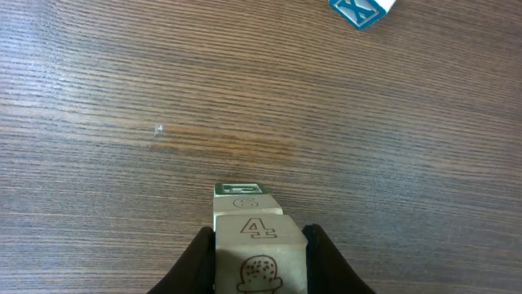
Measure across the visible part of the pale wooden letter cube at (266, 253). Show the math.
True size ≈ 2.8 cm
Opposite edges: (216, 253), (305, 253)
Apparent size = 305 − 216 = 89 px
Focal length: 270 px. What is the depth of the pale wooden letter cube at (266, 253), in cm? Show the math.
Depth = focal length × true size / apparent size = 270 × 2.8 / 89 = 8.5 cm
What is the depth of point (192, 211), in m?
0.17
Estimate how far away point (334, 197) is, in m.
0.18
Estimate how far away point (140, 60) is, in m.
0.16
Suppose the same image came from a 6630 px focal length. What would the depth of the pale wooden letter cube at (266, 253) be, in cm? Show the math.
Depth = focal length × true size / apparent size = 6630 × 2.8 / 89 = 208.6 cm
